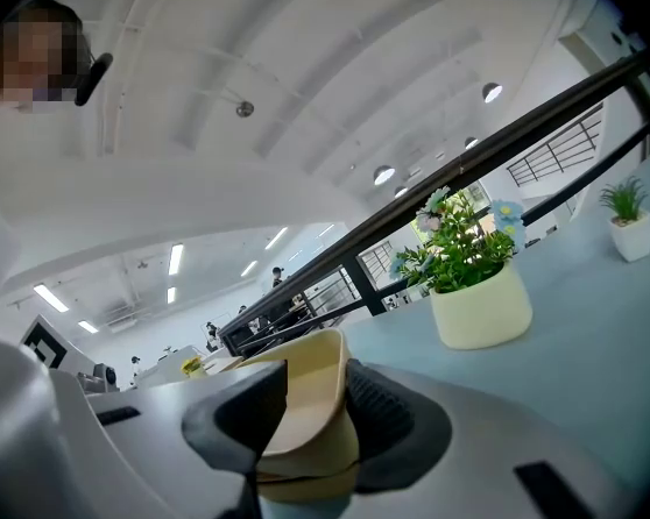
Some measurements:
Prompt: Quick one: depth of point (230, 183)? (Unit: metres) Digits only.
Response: 2.421

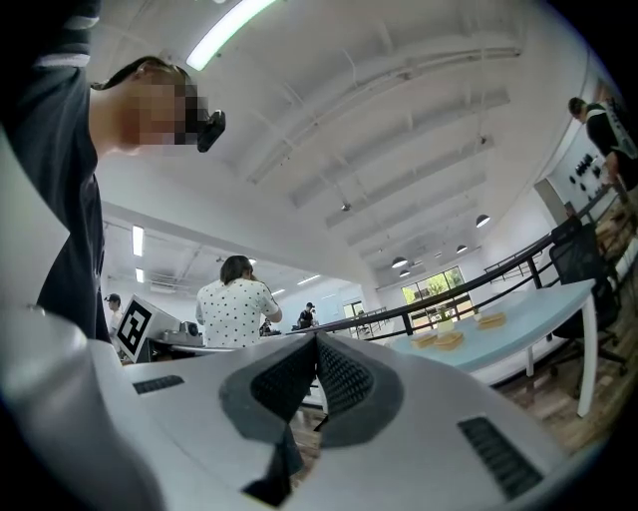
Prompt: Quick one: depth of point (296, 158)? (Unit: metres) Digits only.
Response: 2.359

